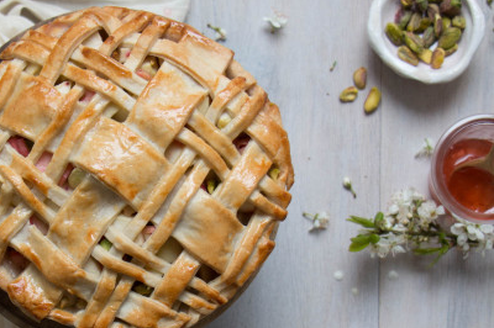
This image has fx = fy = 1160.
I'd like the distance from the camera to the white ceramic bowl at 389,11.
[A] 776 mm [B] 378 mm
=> A
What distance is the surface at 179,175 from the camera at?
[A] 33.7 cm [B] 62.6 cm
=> B
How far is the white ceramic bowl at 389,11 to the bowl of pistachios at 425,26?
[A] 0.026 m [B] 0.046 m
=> A
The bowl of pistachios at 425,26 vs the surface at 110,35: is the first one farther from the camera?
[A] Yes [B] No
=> A
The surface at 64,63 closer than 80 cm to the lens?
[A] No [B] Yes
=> B
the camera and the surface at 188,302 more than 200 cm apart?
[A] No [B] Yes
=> A
